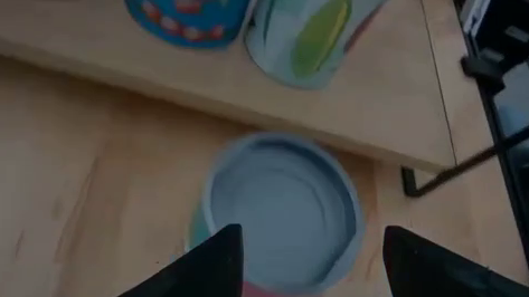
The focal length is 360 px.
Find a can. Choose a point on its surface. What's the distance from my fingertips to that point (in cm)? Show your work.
Where the fingertips would meet: pixel (320, 245), depth ≈ 11.0 cm
Can: pixel (190, 9), depth ≈ 17.8 cm
Ahead = object depth - fingertip depth = 17.8 - 11.0 = 6.8 cm
Right of the fingertips ≈ -5.8 cm
Down from the fingertips ≈ -10.5 cm
Distance = √(ahead² + right² + down²) = √(6.8² + (-5.8)² + (-10.5)²) = 13.8 cm
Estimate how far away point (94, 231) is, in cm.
18.3
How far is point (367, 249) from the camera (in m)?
0.246
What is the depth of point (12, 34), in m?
0.163
